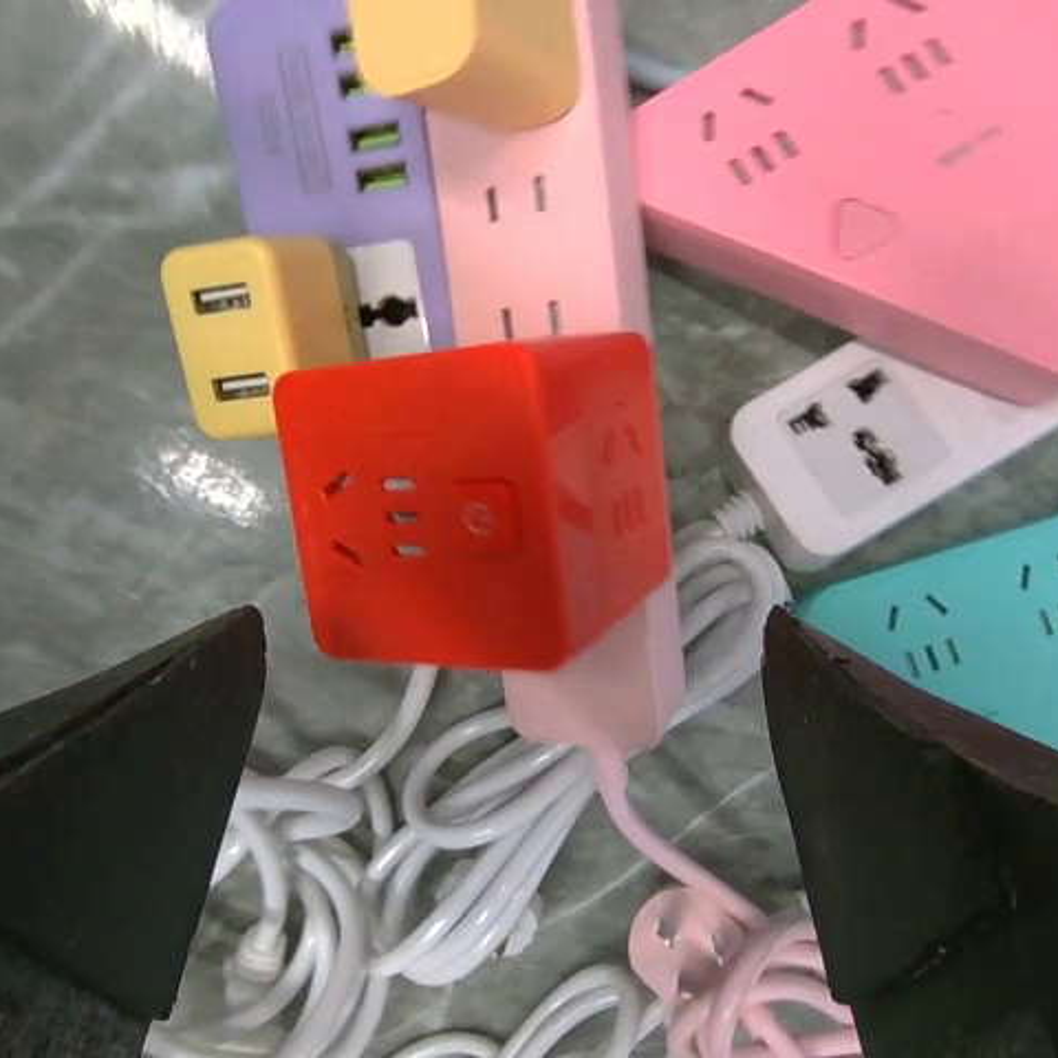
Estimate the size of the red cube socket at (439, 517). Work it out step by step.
Physical size ≈ 7.8 cm
Edge pixels: (298, 536), (663, 487)
Size in pixels = √((663 - 298)² + (536 - 487)²) = 368 px
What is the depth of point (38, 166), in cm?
23.4
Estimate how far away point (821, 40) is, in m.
0.211
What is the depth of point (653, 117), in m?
0.215
